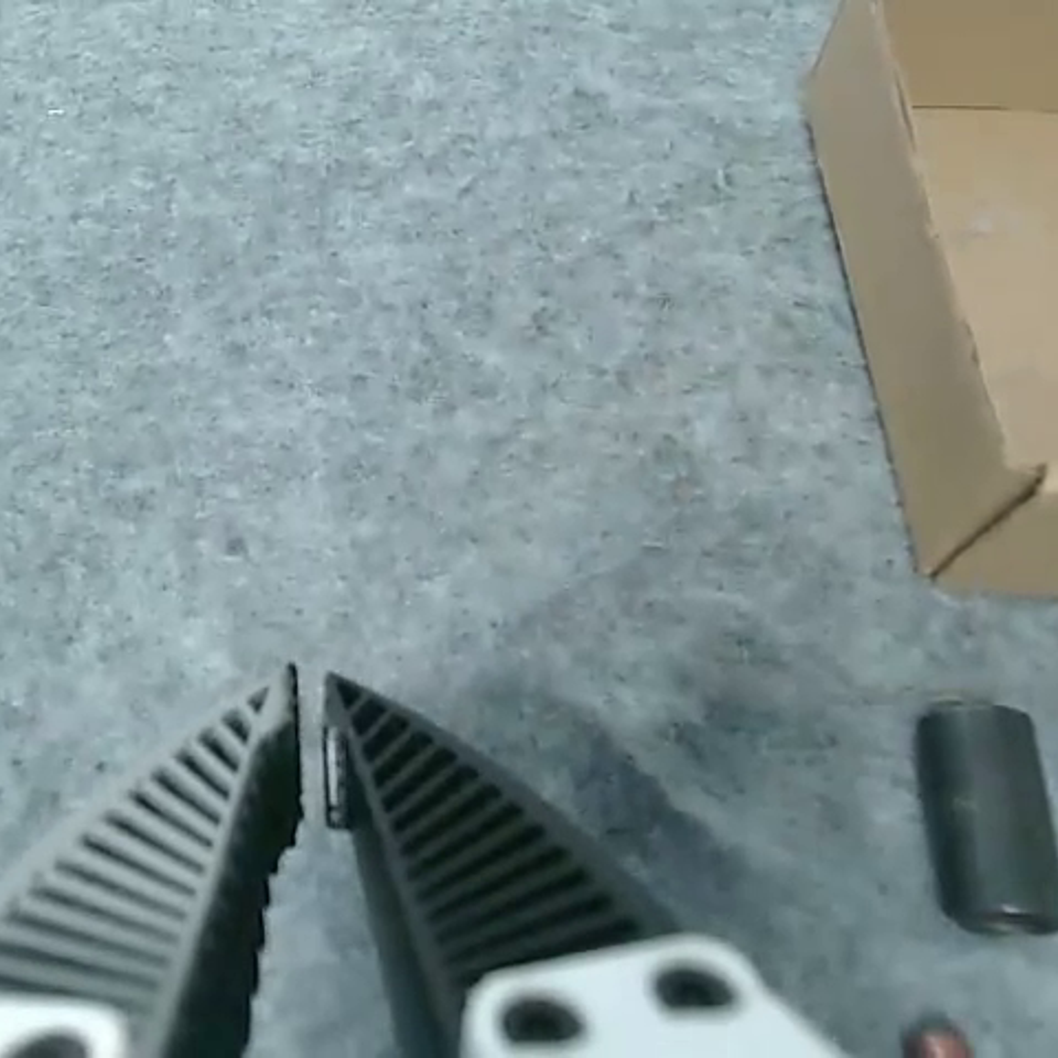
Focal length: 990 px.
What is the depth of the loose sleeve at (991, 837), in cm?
15.9
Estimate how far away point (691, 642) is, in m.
0.192
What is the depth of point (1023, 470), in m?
0.162
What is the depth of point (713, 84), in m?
0.276
